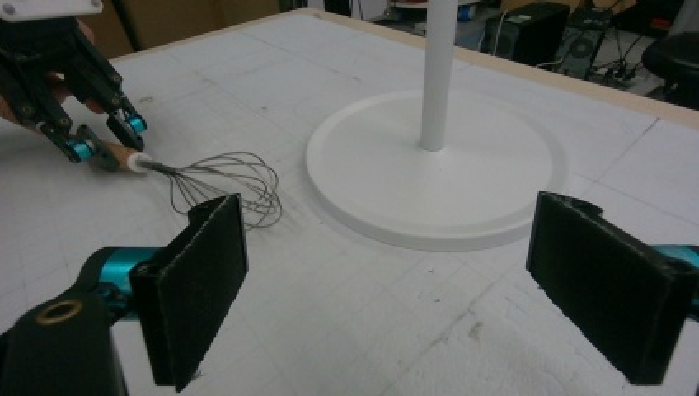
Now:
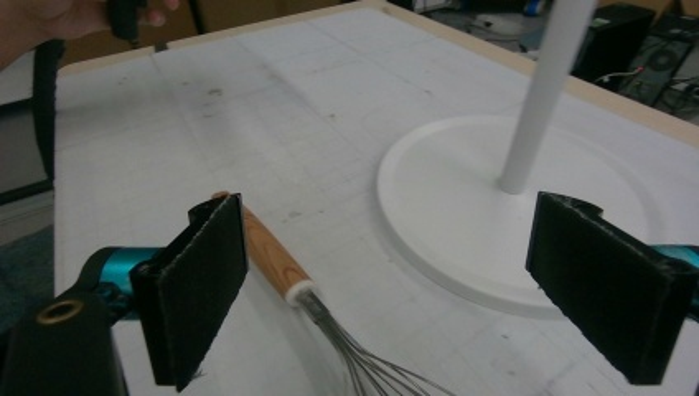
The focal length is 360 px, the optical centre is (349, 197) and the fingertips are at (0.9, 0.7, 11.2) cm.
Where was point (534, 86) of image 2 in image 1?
[430, 53]
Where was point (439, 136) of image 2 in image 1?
[365, 111]
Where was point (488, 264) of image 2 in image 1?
[413, 211]
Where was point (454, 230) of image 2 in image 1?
[379, 187]
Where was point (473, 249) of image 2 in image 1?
[399, 201]
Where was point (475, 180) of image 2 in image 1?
[399, 144]
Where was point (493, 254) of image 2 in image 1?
[417, 203]
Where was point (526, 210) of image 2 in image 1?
[447, 163]
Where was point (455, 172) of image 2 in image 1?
[380, 140]
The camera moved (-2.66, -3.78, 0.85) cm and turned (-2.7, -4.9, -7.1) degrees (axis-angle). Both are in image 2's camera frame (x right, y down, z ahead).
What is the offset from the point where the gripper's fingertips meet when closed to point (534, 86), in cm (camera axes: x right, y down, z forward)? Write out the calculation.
In image 1: (430, 53)
Lens distortion: small
Corrected for the turn = (430, 53) rotated by (2.7, 4.9, 7.1) degrees = (484, 43)
Disparity in x = 484 - 534 = -50 px
Pixels from centre = 484 - 349 = 135 px
Depth = (focal length * move right - pixels from centre * move ahead) / disparity = (360 * (-2.66) - 135 * 0.85) / (-50) = (-957.6 - 114.75) / (-50) = -1072.35 / (-50) = 21.4 cm
Right of the camera ~ 11.2 cm
Down from the camera ~ -6.7 cm
From the fingertips = (right, down, depth) - fingertips = (11.2, -6.7, 21.4) - (0.9, 0.7, 11.2) = (10.3, -7.4, 10.2) cm
Would closing now pinch that exact spot? no
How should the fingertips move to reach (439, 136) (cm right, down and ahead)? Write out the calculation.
In image 1: (365, 111)
Lens distortion: small
Corrected for the turn = (365, 111) rotated by (2.7, 4.9, 7.1) degrees = (408, 97)
Disparity in y = 97 - 136 = -39 px
Pixels from centre = 97 - 197 = -100 px
Depth = (focal length * move down - pixels from centre * move ahead) / disparity = (360 * (-3.78) - (-100) * 0.85) / (-39) = (-1360.8 - (-85)) / (-39) = -1275.8 / (-39) = 32.7 cm
Right of the camera = (x - centre x) * depth / focal length = (439 - 349) * 32.7 / 360 = 8.2 cm
Down from the camera = (y - centre y) * depth / focal length = (136 - 197) * 32.7 / 360 = -5.5 cm
From the fingertips = (right, down, depth) - fingertips = (8.2, -5.5, 32.7) - (0.9, 0.7, 11.2) = (7.3, -6.2, 21.5) cm
Would closing now pinch that exact spot? no
